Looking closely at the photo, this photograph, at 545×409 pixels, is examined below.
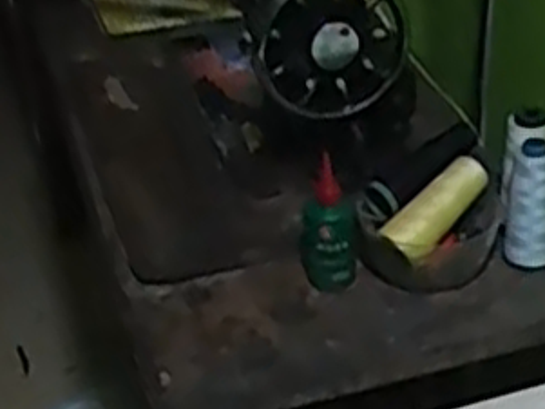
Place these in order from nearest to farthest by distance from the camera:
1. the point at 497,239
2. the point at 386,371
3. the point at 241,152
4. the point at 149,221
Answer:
1. the point at 386,371
2. the point at 497,239
3. the point at 241,152
4. the point at 149,221

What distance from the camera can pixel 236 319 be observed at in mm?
1003

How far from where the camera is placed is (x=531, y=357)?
939 millimetres

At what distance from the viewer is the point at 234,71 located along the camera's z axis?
4.474 ft

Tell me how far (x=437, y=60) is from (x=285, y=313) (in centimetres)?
57.7

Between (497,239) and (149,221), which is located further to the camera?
(149,221)

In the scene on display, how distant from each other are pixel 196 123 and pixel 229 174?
0.157 meters

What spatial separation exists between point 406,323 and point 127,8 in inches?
30.07

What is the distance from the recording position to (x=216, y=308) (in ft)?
3.316

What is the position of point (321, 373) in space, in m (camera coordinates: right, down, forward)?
(0.039, 0.134, 0.927)

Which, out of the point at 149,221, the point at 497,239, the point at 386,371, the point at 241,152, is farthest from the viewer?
the point at 149,221

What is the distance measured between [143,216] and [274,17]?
16.14 inches

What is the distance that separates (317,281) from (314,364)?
0.096 m

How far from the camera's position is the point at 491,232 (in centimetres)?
101.1

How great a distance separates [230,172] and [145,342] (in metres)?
0.264

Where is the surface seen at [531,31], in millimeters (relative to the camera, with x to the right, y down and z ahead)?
(265, -178, 1186)

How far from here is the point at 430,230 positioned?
99.9 cm

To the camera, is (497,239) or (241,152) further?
(241,152)

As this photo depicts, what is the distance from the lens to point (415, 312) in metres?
0.971

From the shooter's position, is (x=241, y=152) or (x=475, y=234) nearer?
(x=475, y=234)

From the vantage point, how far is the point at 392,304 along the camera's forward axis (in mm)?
984

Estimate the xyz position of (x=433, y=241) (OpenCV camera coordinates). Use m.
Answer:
(0.138, 0.032, 1.000)

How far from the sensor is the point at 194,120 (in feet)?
4.411
